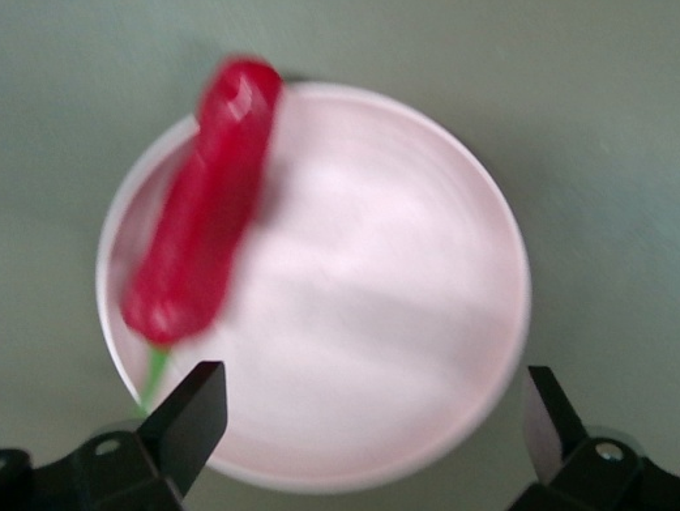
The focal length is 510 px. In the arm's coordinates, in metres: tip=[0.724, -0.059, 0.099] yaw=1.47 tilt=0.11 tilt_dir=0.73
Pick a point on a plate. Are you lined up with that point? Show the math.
Plate: at (377, 302)
Going straight down, the gripper lands at: (371, 296)
Offset right in the picture ≈ 0.003 m
Offset up in the picture ≈ -0.004 m
Picture right, in the arm's axes = (cos(yaw), sin(yaw)) = (cos(1.47), sin(1.47)) = (0.101, 0.995)
Picture up, in the arm's axes = (-sin(yaw), cos(yaw)) = (-0.995, 0.101)
Move = offset right × picture right + offset up × picture up = 0.003 × (0.101, 0.995) + (-0.004) × (-0.995, 0.101) = (0.004, 0.003) m
Target = tip + move = (0.724, -0.059) + (0.004, 0.003) = (0.728, -0.056) m
Distance to move = √(0.004² + 0.003²) = 0.005 m
Lined up (within 0.02 m)? 0.005 < 0.02, so yes
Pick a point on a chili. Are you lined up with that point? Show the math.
Chili: at (208, 217)
Going straight down, the gripper lands at: (371, 296)
Offset right in the picture ≈ -0.065 m
Offset up in the picture ≈ 0.050 m
Picture right, in the arm's axes = (cos(yaw), sin(yaw)) = (cos(1.47), sin(1.47)) = (0.101, 0.995)
Picture up, in the arm's axes = (-sin(yaw), cos(yaw)) = (-0.995, 0.101)
Move = offset right × picture right + offset up × picture up = -0.065 × (0.101, 0.995) + 0.050 × (-0.995, 0.101) = (-0.056, -0.060) m
Target = tip + move = (0.724, -0.059) + (-0.056, -0.060) = (0.668, -0.119) m
Distance to move = √((-0.056)² + (-0.060)²) = 0.082 m
Lined up (within 0.02 m)? 0.082 ≥ 0.02, so no
